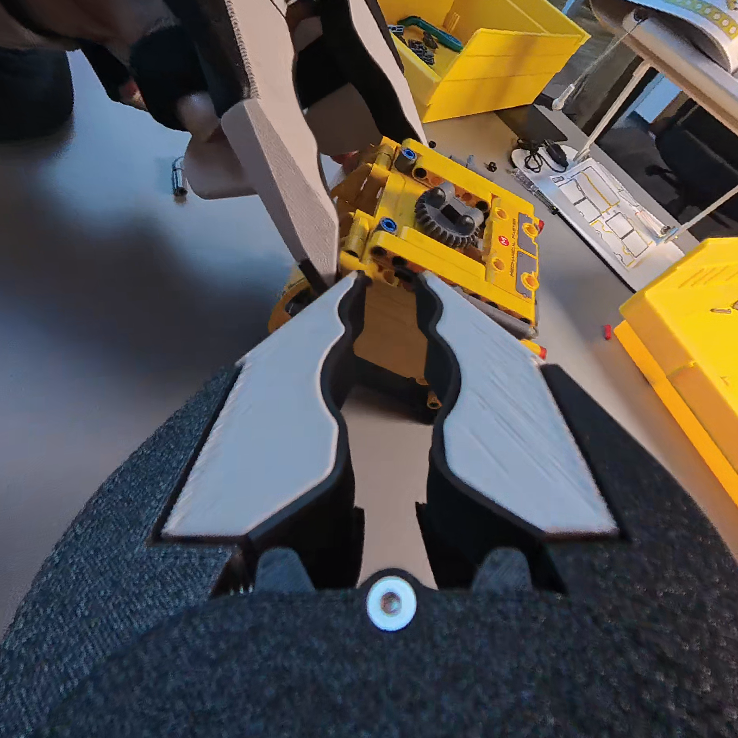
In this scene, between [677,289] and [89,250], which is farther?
[677,289]

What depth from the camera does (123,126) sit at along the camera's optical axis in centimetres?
27.6

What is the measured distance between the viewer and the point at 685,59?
32.1cm

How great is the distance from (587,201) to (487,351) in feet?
1.466

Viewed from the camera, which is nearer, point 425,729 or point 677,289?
point 425,729

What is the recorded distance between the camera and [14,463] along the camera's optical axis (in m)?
0.178

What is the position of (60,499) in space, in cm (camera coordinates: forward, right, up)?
(17.8, -11.4, -4.6)

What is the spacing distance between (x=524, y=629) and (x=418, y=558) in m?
0.173

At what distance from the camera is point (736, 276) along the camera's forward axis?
384mm

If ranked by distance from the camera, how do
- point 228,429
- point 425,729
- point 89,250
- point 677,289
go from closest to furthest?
point 425,729, point 228,429, point 89,250, point 677,289

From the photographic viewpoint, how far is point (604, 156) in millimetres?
575

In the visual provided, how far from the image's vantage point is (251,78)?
121 millimetres

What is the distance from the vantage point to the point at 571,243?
0.420 meters

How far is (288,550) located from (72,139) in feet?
0.986

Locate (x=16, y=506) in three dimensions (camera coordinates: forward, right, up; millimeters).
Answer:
(173, -125, -47)

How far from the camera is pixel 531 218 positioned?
195mm

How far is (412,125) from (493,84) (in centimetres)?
34.3
